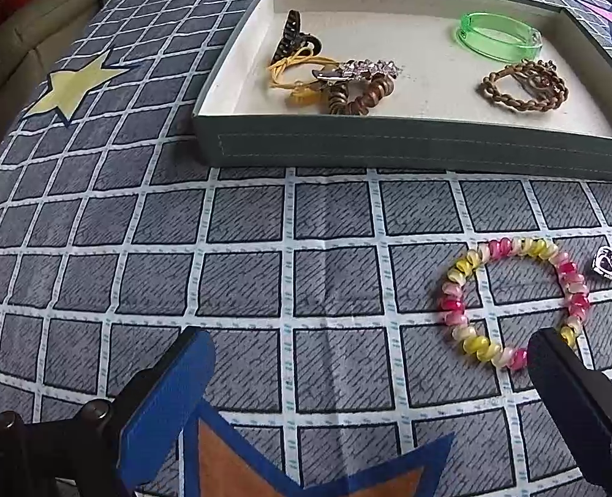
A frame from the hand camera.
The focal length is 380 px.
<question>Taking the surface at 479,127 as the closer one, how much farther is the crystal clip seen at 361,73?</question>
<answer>approx. 46 mm</answer>
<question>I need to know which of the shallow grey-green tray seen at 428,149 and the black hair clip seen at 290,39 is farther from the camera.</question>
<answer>the black hair clip</answer>
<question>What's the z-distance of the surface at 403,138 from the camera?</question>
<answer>approx. 172 mm</answer>
